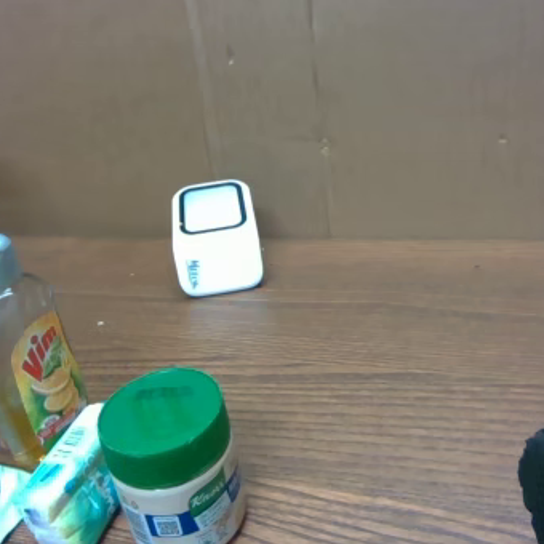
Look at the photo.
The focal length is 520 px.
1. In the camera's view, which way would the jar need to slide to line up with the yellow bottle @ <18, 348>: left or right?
left
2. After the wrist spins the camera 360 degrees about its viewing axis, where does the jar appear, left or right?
left
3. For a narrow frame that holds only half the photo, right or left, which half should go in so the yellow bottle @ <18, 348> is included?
left
